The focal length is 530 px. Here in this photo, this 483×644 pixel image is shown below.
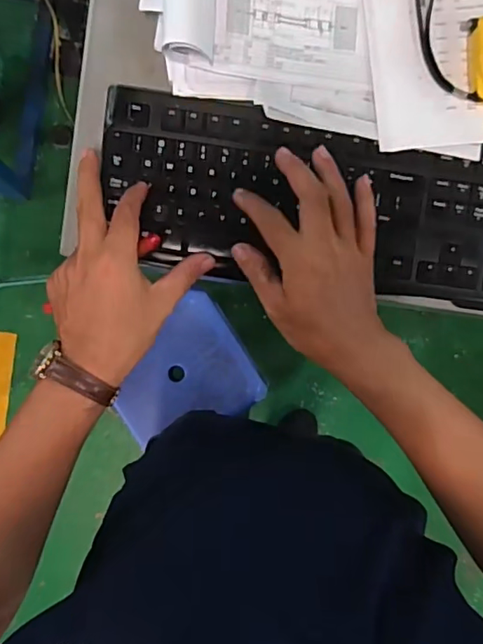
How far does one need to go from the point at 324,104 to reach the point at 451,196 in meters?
0.14

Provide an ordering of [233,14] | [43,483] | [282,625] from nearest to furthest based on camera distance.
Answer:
[282,625] < [43,483] < [233,14]

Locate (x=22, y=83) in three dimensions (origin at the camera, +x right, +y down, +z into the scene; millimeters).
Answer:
(-640, -693, 1600)

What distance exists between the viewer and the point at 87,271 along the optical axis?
0.42 meters

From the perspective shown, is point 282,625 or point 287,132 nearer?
point 282,625

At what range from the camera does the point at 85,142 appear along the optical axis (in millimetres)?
498

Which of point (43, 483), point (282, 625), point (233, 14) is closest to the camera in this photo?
point (282, 625)

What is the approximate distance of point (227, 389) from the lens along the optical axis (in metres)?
1.01

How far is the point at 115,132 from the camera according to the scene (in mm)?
487

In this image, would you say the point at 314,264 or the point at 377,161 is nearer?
the point at 314,264

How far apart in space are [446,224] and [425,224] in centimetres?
1.9

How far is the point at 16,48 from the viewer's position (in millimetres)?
1584

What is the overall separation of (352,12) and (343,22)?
0.036ft

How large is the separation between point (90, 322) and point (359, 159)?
28.1cm

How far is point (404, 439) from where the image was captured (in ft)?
1.35

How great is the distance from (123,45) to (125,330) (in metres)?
0.27

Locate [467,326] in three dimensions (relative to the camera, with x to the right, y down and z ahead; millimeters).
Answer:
(677, 15, 1589)

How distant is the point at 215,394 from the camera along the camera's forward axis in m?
1.01

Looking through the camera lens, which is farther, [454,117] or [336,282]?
[454,117]

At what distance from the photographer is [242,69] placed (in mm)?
484

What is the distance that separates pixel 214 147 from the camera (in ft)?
1.61

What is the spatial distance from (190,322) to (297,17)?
609 mm

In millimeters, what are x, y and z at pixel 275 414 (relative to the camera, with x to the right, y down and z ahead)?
(99, 272, 1548)
